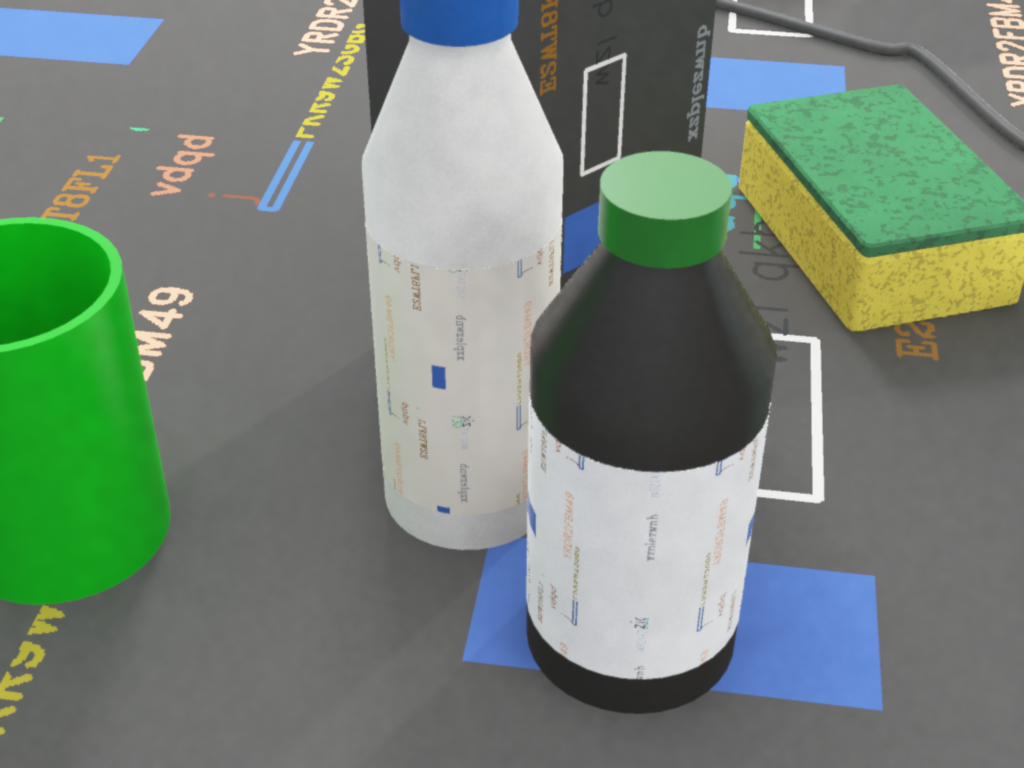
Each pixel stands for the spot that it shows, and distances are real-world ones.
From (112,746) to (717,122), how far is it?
40.4cm

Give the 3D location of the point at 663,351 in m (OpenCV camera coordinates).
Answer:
(0.035, -0.007, 0.336)

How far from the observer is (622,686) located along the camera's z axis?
39.8cm

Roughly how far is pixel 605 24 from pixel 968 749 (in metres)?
0.236

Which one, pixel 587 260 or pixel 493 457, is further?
pixel 493 457

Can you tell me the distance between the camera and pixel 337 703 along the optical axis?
0.407 metres

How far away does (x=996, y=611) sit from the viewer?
1.426 feet

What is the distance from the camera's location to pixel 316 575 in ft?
1.461

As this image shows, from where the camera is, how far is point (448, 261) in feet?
1.269

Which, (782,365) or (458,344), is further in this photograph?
(782,365)

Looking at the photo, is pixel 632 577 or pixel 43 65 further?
pixel 43 65

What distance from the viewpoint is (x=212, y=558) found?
0.451 m

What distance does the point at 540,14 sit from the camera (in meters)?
0.426

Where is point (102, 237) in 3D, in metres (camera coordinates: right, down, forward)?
(-0.118, -0.042, 0.420)

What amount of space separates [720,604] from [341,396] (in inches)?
7.01

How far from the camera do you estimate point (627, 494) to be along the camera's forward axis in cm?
35.3

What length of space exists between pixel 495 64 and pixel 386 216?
1.97 inches

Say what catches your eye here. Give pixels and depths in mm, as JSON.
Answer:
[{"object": "bottle", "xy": [459, 271], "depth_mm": 388}]
